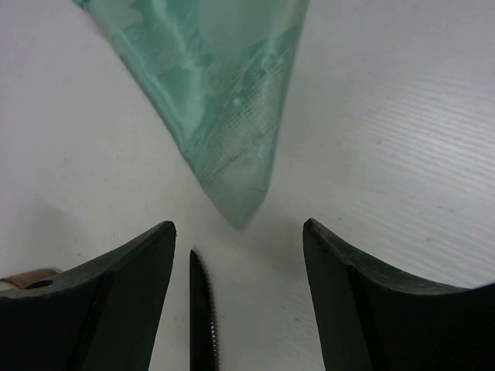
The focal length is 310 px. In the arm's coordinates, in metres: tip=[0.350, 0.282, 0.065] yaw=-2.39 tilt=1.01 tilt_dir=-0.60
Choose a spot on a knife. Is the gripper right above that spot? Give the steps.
Knife: at (203, 342)
Spot straight below the gripper: (260, 225)
Offset right in the picture ≈ -0.040 m
Offset up in the picture ≈ -0.074 m
Picture right, in the arm's axes = (cos(yaw), sin(yaw)) = (cos(-2.39), sin(-2.39)) = (-0.731, -0.683)
Picture up, in the arm's axes = (-sin(yaw), cos(yaw)) = (0.683, -0.731)
Move = offset right * picture right + offset up * picture up = -0.040 * (-0.731, -0.683) + (-0.074) * (0.683, -0.731) = (-0.021, 0.081) m
Target = tip + move = (0.350, 0.282) + (-0.021, 0.081) = (0.329, 0.363) m
Distance to move = sqrt((-0.021)^2 + 0.081^2) = 0.084 m
Lined up (within 0.02 m)? 0.084 >= 0.02, so no
